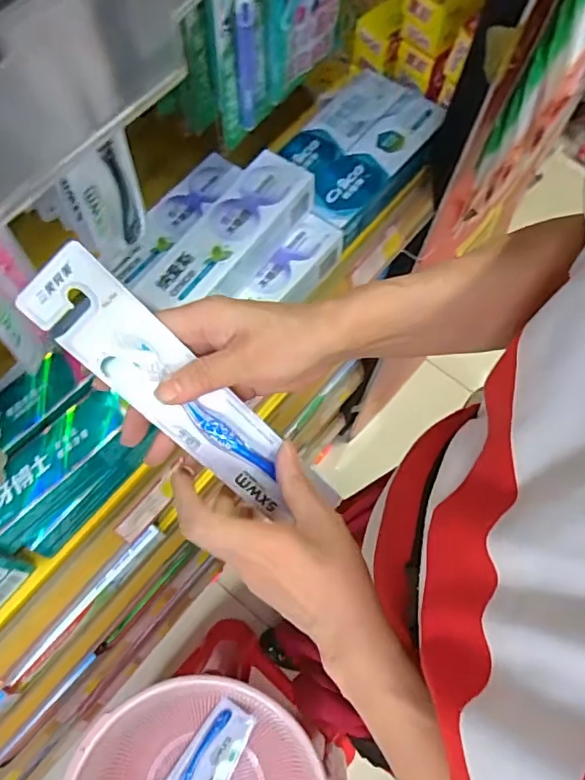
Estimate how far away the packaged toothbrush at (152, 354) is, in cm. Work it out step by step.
Edges: (40, 269), (283, 505)
Physical span across the view ≈ 20.6 cm
Span in the image = sqrt((283 - 40)^2 + (505 - 269)^2) = 339 px
Focal length ≈ 530 px
Depth = focal length * physical span / span in the image = 530 * 20.6 / 339 = 32.2 cm
